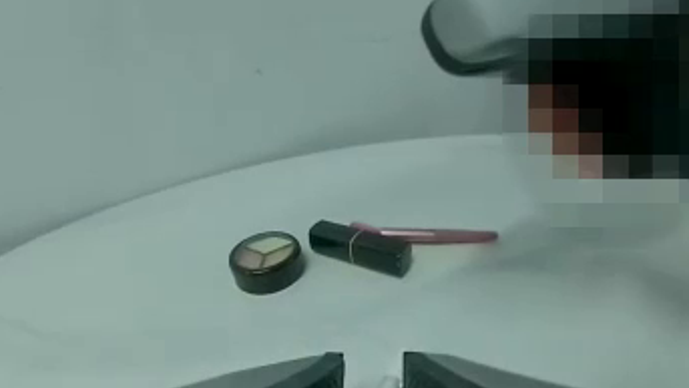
how far away is the round compact from the camera in this shot
(Unit: mm)

About 188 millimeters.

Do you know how wide the round compact is in mm?

About 45 millimeters.

